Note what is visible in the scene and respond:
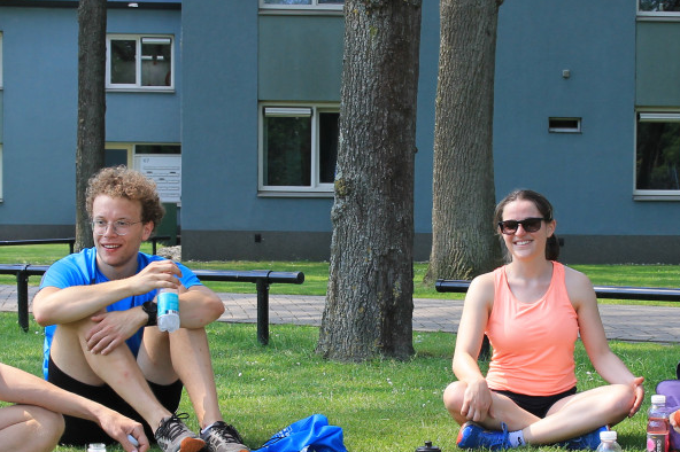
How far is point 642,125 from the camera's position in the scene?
73.8 ft

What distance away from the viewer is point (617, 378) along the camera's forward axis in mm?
5772

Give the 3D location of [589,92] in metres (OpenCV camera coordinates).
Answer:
(4.70, -2.51, 22.19)

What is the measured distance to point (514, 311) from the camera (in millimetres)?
6039

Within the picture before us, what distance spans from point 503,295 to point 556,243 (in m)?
0.47

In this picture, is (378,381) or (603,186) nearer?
(378,381)

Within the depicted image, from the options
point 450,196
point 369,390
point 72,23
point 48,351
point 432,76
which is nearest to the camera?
point 48,351

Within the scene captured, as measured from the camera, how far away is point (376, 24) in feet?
28.6

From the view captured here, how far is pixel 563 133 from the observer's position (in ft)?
72.7

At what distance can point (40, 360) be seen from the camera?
877cm

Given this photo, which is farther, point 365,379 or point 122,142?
point 122,142

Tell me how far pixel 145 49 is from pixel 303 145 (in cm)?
1076

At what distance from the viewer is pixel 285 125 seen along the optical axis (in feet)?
73.2

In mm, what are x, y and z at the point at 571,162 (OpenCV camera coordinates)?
(4362, -1193, 22135)

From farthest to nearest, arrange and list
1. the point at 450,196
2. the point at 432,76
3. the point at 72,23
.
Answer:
the point at 72,23 > the point at 432,76 > the point at 450,196

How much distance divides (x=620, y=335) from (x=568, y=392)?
16.7ft

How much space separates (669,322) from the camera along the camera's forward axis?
12237 millimetres

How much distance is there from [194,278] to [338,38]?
1624 centimetres

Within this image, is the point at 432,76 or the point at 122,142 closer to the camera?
the point at 432,76

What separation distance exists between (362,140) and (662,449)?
12.5ft

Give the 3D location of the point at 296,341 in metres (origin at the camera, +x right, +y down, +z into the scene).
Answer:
(-0.37, 0.98, 9.93)

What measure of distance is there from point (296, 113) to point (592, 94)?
5565 millimetres

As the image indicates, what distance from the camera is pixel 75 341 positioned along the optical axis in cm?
562
